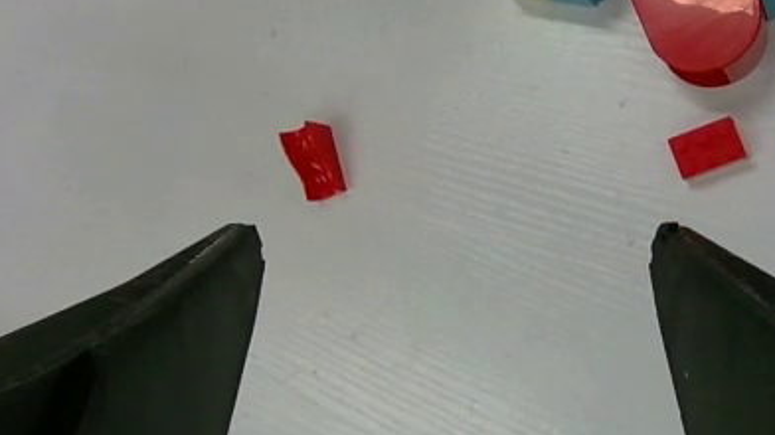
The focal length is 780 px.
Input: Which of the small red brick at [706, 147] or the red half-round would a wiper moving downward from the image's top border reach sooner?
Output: the red half-round
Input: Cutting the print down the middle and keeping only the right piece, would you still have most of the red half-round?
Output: yes
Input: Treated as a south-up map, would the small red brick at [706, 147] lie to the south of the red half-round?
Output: no
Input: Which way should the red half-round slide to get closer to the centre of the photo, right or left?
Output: left
